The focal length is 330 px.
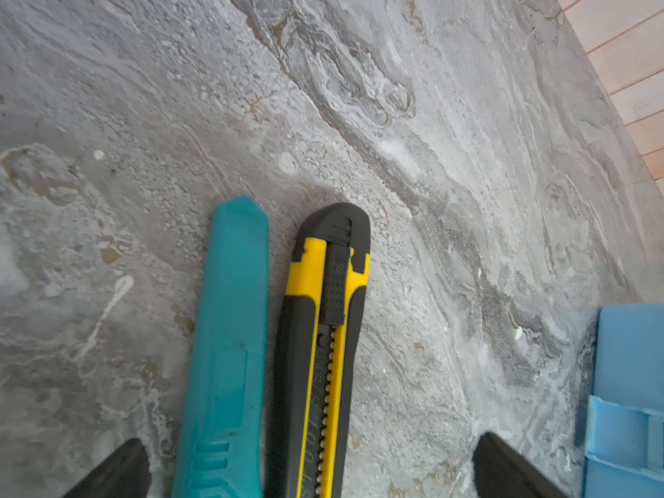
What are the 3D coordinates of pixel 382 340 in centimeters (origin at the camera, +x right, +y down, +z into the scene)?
(2.6, 4.7, 18.1)

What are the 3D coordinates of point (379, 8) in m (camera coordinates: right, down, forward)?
(0.028, -0.141, 0.218)

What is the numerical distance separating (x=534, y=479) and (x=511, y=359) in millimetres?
200

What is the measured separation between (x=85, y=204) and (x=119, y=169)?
0.02 metres

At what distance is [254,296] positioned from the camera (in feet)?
0.43

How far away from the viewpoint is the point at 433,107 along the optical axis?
0.24 meters

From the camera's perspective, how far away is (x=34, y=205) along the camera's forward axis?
0.10 meters

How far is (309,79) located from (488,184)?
0.16m

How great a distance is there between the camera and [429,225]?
21.8 centimetres

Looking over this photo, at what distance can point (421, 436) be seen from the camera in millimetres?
188

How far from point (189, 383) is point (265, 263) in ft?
0.17

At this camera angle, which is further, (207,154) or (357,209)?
(357,209)

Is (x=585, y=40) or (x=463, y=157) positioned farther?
(x=585, y=40)

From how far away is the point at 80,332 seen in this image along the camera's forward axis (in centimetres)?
10.4

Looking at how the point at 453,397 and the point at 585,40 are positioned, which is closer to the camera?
the point at 453,397

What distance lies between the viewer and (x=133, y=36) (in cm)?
12.8

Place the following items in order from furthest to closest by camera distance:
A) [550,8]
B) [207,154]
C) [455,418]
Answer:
[550,8] → [455,418] → [207,154]

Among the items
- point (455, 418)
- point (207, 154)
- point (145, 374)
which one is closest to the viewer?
point (145, 374)

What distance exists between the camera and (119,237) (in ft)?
0.38

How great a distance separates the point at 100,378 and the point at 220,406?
0.04 m

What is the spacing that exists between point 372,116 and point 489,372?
0.585 ft

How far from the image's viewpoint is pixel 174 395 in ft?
0.39

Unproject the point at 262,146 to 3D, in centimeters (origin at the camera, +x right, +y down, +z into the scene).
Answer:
(-3.3, -4.4, 15.4)
